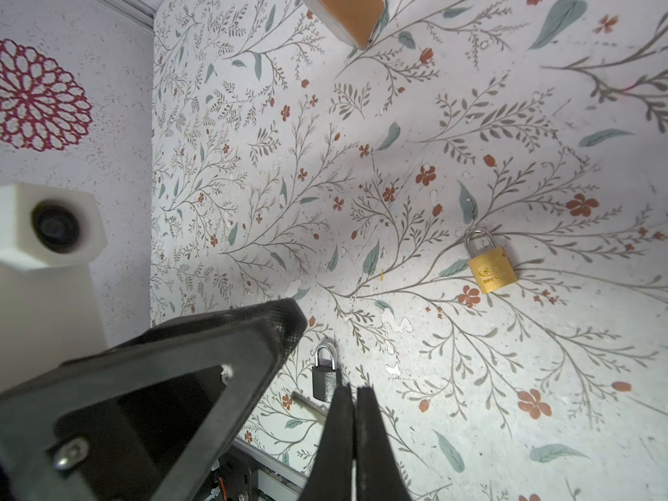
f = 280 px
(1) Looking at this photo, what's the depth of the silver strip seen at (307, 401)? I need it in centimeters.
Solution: Depth: 30.5 cm.
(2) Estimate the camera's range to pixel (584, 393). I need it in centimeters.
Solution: It's roughly 15.9 cm from the lens.
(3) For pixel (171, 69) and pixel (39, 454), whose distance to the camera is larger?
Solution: Pixel (171, 69), I'd say.
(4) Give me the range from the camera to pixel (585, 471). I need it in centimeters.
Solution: The camera is 15.9 cm from pixel (585, 471).
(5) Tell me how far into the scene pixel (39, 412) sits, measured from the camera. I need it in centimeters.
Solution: Roughly 8.7 cm.
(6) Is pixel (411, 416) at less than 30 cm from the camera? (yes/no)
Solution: yes
